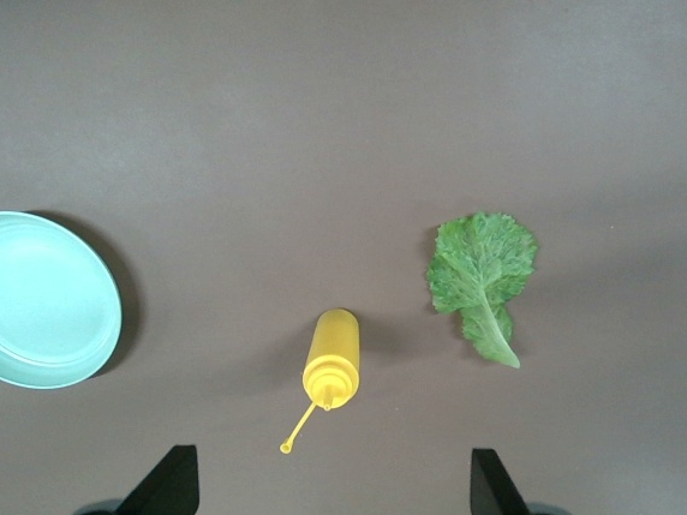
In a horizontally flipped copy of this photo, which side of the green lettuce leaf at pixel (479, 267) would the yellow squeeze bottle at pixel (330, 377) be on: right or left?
Right.
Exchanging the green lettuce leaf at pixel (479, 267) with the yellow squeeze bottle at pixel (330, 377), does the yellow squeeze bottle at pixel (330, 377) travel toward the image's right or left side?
Right.
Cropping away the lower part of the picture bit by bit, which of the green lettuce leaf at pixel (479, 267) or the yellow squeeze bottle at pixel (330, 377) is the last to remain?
The green lettuce leaf.
